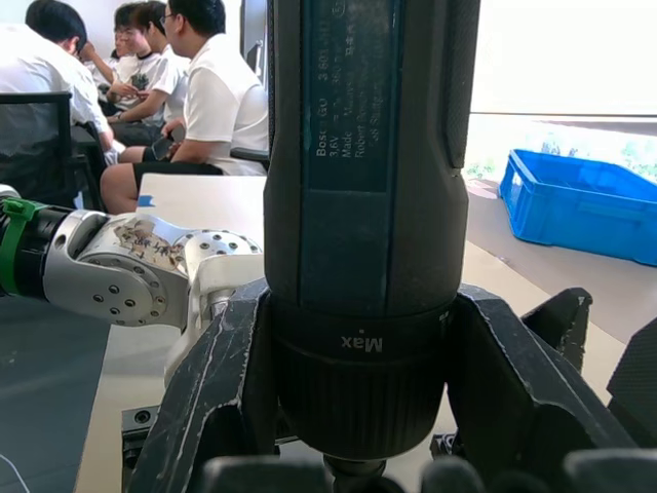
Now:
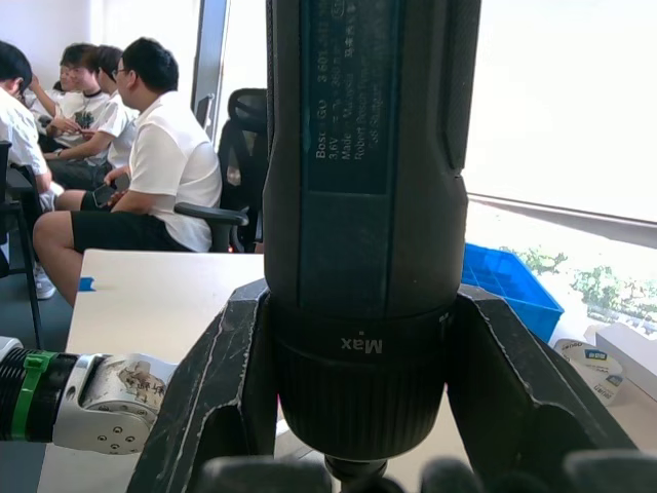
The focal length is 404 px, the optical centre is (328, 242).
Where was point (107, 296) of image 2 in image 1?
[167, 212]
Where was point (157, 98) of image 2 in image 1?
[205, 42]
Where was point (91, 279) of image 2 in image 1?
[150, 197]
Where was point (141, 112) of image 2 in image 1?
[191, 59]
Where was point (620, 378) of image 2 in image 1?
out of view
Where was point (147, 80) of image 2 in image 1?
[194, 23]
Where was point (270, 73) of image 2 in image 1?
on the gripper
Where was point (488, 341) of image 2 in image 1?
on the gripper
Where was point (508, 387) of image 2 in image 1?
on the gripper
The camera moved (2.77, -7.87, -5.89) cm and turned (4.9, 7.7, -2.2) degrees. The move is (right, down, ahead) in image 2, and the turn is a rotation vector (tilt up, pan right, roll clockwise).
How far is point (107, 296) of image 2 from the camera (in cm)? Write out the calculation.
In image 1: (167, 212)
Lens distortion: small
Without the rotation = (167, 212) rotated by (-4.9, -7.7, 2.2) degrees = (102, 238)
Shift in y = 238 - 296 = -58 px
Pixels from centre = 238 - 242 = -4 px
Depth = (focal length × move down - pixels from centre × move ahead) / shift = (404 × (-7.87) - (-4) × (-5.89)) / (-58) = (-3179.48 - 23.56) / (-58) = -3203.04 / (-58) = 55.2 cm
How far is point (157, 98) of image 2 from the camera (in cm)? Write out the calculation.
In image 1: (205, 42)
Lens distortion: small
Without the rotation = (205, 42) rotated by (-4.9, -7.7, 2.2) degrees = (156, 69)
Shift in y = 69 - 98 = -29 px
Pixels from centre = 69 - 242 = -173 px
Depth = (focal length × move down - pixels from centre × move ahead) / shift = (404 × (-7.87) - (-173) × (-5.89)) / (-29) = (-3179.48 - 1018.97) / (-29) = -4198.45 / (-29) = 144.8 cm
